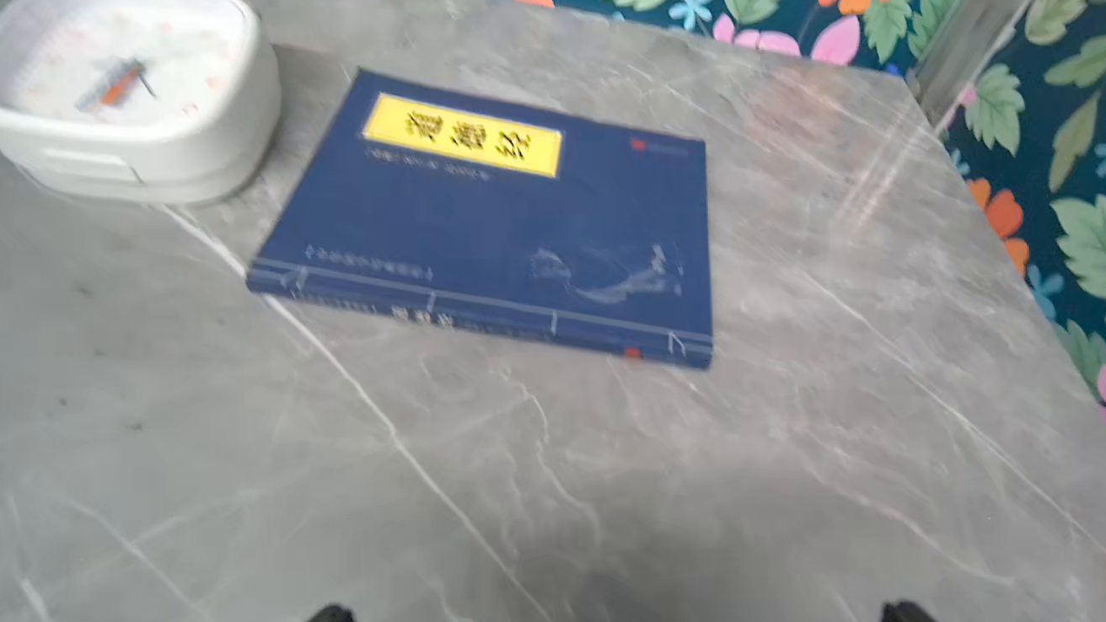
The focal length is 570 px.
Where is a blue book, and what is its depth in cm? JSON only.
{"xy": [475, 213], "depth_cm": 24.7}
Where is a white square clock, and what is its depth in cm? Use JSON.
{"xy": [115, 80], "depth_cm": 21.9}
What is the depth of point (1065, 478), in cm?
24.0
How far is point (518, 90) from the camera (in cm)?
33.3
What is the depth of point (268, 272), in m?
0.21
